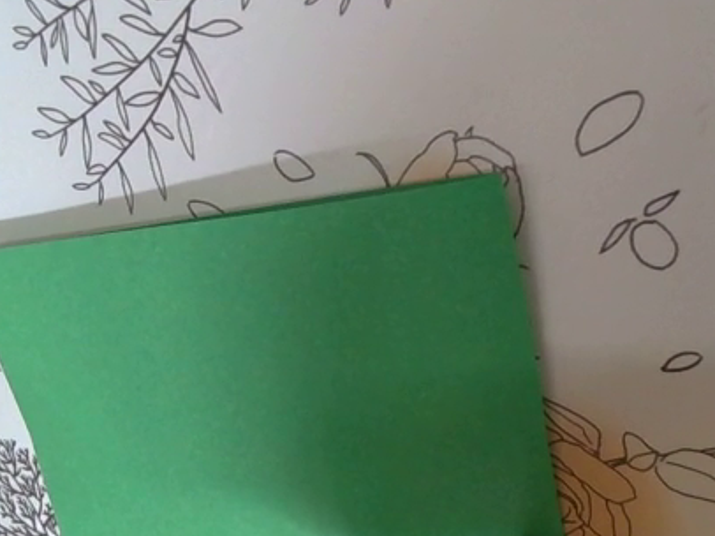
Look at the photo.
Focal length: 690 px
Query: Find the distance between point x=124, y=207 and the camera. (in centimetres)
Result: 10.6 cm
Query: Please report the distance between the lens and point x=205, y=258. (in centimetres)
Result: 10.0 cm
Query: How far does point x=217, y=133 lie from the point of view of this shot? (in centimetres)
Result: 9.6 cm
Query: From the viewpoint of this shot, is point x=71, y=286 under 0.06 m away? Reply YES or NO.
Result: NO
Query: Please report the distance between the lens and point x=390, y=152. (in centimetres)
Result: 8.5 cm
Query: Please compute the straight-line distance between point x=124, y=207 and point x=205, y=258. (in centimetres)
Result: 1.7 cm
